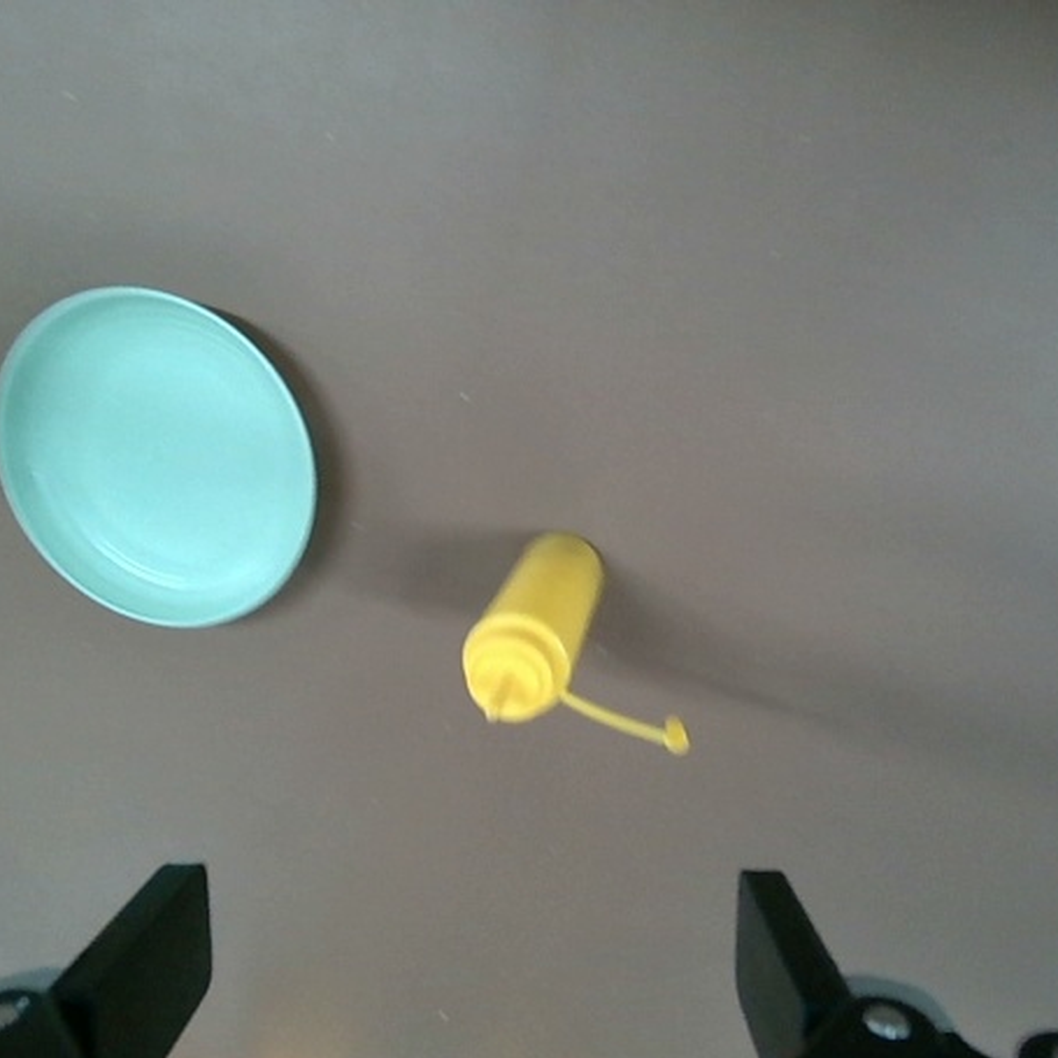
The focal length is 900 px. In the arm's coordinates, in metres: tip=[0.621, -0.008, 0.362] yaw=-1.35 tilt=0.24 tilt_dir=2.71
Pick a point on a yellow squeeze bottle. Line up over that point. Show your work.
Yellow squeeze bottle: at (522, 652)
Going straight down, the gripper lands at: (605, 480)
Offset right in the picture ~ -0.025 m
Offset up in the picture ~ -0.044 m
Picture right, in the arm's axes = (cos(yaw), sin(yaw)) = (cos(-1.35), sin(-1.35)) = (0.219, -0.976)
Picture up, in the arm's axes = (-sin(yaw), cos(yaw)) = (0.976, 0.219)
Move = offset right * picture right + offset up * picture up = -0.025 * (0.219, -0.976) + (-0.044) * (0.976, 0.219) = (-0.048, 0.015) m
Goal = tip + move = (0.621, -0.008) + (-0.048, 0.015) = (0.573, 0.007) m
Length of the move = sqrt((-0.048)**2 + 0.015**2) = 0.050 m
Lined up to begin with (within 0.02 m)? 0.050 >= 0.02, so no
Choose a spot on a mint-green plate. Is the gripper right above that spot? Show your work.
Mint-green plate: at (149, 435)
Going straight down, the gripper lands at: (605, 480)
Offset right in the picture ~ -0.271 m
Offset up in the picture ~ 0.020 m
Picture right, in the arm's axes = (cos(yaw), sin(yaw)) = (cos(-1.35), sin(-1.35)) = (0.219, -0.976)
Picture up, in the arm's axes = (-sin(yaw), cos(yaw)) = (0.976, 0.219)
Move = offset right * picture right + offset up * picture up = -0.271 * (0.219, -0.976) + 0.020 * (0.976, 0.219) = (-0.040, 0.269) m
Goal = tip + move = (0.621, -0.008) + (-0.040, 0.269) = (0.581, 0.261) m
Length of the move = sqrt((-0.040)**2 + 0.269**2) = 0.272 m
Lined up (within 0.02 m)? 0.272 >= 0.02, so no
